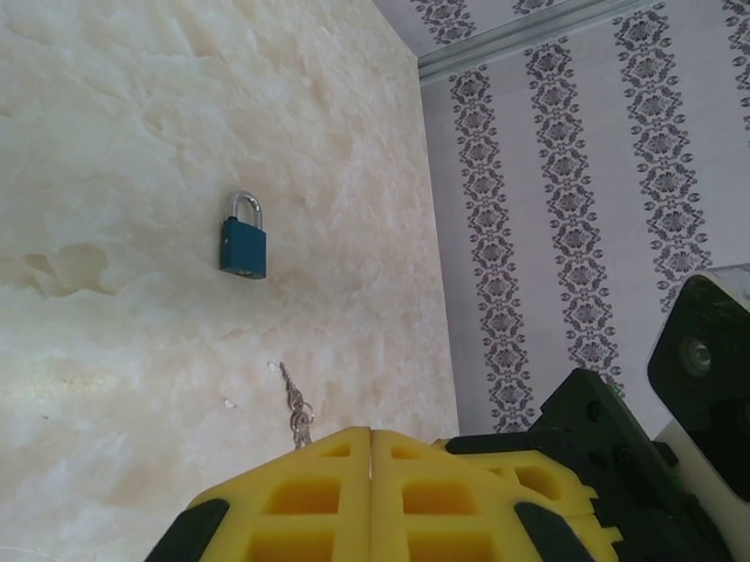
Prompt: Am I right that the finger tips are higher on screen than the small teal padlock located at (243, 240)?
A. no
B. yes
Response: A

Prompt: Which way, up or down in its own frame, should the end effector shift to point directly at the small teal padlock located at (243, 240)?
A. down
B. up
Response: A

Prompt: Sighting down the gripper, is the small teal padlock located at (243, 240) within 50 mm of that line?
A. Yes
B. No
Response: B

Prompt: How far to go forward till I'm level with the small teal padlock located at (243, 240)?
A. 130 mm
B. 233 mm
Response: B

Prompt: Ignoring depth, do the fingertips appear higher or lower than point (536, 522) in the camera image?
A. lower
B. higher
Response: B

